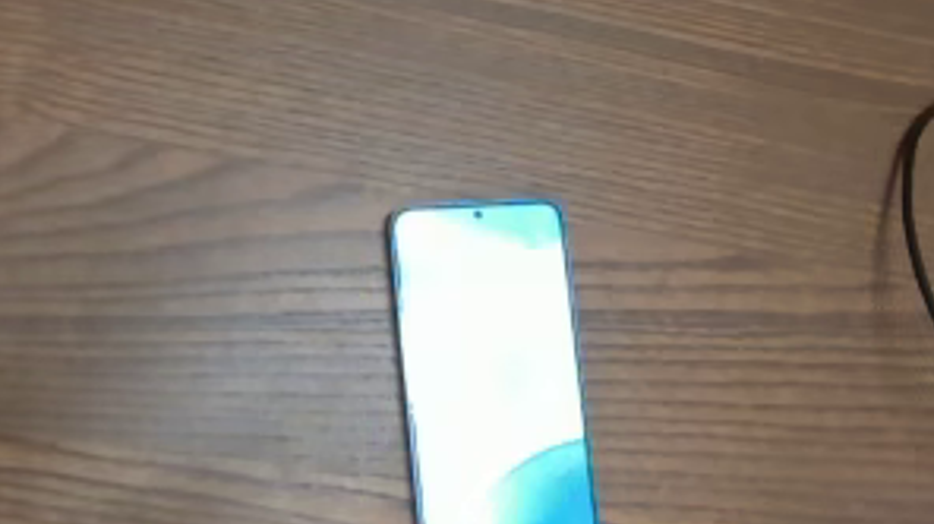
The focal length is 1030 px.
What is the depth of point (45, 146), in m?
0.400
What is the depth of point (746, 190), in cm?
46.2
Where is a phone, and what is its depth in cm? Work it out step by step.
Position in the image: (481, 250)
Edges: (403, 405), (582, 386)
Size in pixels = sqrt((582 - 403)^2 + (405 - 386)^2) = 180 px
True size ≈ 7.6 cm
Distance = focal length * true size / size in pixels = 1030 * 7.6 / 180 = 43.5 cm
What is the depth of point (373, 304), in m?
0.419
